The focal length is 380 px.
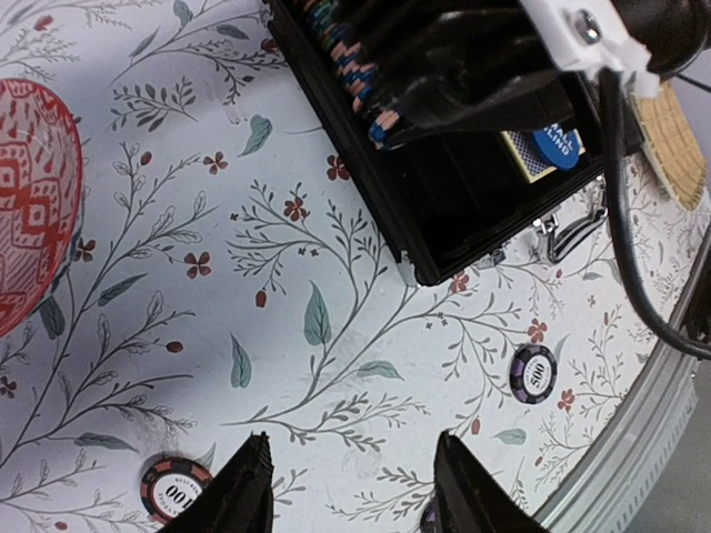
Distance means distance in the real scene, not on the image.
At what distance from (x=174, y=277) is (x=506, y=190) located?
0.194 metres

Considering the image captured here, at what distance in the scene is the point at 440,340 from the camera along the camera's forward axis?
0.211 metres

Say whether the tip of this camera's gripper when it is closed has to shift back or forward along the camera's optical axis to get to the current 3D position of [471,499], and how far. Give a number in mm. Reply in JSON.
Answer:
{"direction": "back", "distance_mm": 32}

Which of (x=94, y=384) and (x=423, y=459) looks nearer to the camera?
(x=94, y=384)

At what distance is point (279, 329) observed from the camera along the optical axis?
0.184 m

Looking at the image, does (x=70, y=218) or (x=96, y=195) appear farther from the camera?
(x=96, y=195)

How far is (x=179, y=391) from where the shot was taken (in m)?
0.164

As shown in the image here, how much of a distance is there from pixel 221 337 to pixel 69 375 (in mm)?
84

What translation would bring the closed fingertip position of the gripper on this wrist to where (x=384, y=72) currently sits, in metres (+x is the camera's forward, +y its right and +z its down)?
(-0.034, 0.005, -0.084)

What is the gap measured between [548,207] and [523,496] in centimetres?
19.9

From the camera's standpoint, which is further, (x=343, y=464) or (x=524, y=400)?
(x=524, y=400)

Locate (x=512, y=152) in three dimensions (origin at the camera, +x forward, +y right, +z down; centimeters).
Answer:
(22.2, 10.3, -7.0)

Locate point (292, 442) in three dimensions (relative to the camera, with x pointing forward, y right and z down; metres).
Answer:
(0.176, -0.030, 0.092)

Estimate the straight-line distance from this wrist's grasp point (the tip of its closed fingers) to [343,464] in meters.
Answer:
0.105

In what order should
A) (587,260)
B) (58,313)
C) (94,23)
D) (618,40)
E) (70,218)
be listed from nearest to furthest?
(618,40) < (70,218) < (58,313) < (94,23) < (587,260)

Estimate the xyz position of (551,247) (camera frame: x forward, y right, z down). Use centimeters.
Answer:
(22.8, 13.2, -0.9)

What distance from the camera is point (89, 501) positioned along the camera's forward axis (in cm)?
13.6

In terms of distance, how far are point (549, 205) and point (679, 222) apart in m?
0.308

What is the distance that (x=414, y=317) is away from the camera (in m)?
0.208

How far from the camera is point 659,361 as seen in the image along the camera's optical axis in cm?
28.5

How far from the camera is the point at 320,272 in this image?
0.195 m

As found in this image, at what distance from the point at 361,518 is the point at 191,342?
134mm

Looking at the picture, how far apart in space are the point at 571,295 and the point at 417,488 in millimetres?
176

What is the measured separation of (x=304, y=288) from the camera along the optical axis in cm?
19.2

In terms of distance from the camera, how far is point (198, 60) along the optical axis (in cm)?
19.2

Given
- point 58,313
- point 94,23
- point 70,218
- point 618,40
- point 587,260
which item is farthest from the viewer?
point 587,260

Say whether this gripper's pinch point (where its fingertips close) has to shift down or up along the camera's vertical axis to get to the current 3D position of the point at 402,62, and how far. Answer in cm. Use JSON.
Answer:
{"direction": "up", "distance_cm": 8.4}
